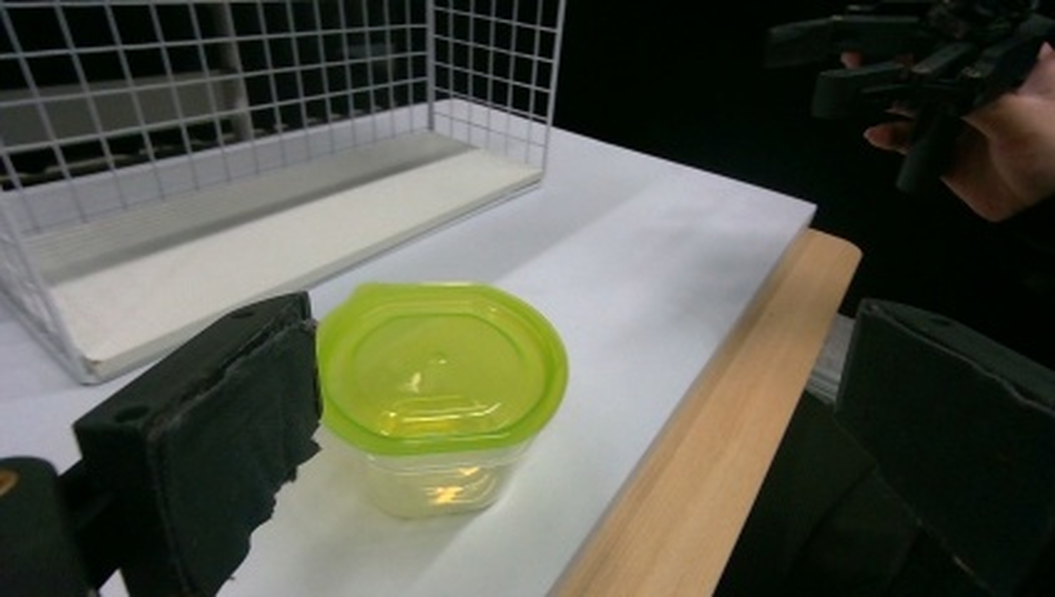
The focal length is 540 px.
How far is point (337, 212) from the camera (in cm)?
41.6
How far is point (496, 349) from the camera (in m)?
0.229
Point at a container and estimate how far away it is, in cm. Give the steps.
Location: (441, 354)
Edges: (442, 284), (442, 513)
Apparent size = 513 - 284 = 229 px
Physical size ≈ 10.1 cm
Distance = focal length · physical size / apparent size = 540 · 10.1 / 229 = 23.8 cm
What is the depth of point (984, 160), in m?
0.371
